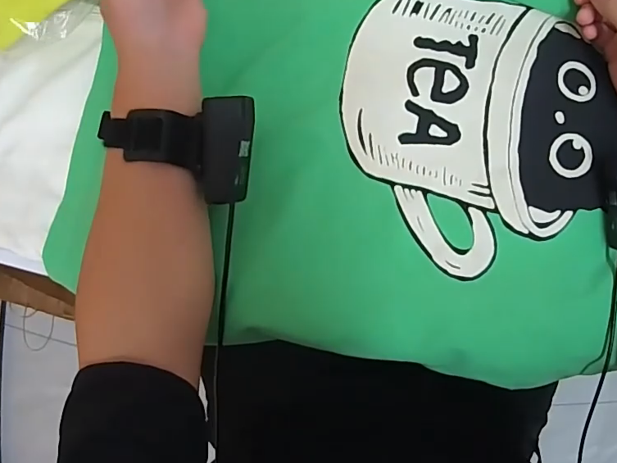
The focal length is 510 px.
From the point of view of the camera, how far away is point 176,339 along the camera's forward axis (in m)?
0.314

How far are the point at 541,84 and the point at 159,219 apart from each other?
0.293 metres

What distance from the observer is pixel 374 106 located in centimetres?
35.9

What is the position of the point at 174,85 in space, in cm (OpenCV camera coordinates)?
(-8.9, -9.5, 31.8)

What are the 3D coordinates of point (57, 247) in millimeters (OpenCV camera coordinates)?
(-200, 18, 371)

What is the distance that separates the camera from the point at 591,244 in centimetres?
33.6

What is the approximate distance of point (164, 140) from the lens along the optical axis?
1.000 ft

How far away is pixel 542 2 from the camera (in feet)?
1.134

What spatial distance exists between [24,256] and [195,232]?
0.544 feet

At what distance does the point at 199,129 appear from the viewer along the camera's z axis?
312 mm

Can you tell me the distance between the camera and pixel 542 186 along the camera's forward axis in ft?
1.126

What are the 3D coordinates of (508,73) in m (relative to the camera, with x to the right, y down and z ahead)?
(0.153, -0.114, 0.349)

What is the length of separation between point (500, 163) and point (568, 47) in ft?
0.377

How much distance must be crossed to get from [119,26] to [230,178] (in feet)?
0.426

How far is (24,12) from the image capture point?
0.353 m

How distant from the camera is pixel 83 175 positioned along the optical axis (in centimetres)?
37.9
